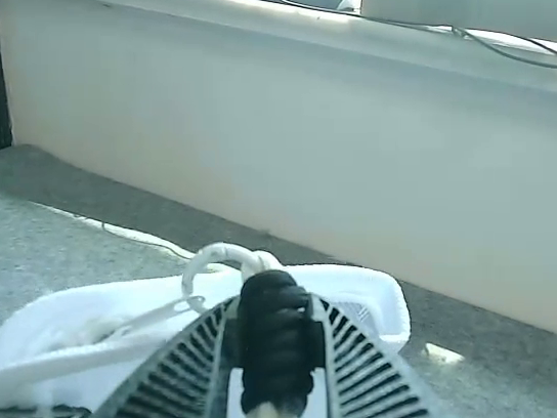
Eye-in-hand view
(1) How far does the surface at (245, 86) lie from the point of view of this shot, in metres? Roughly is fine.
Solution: The camera is 0.51 m from the surface at (245, 86).
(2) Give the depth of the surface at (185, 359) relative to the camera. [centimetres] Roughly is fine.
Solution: The depth is 9 cm.
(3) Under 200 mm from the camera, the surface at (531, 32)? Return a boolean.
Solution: false
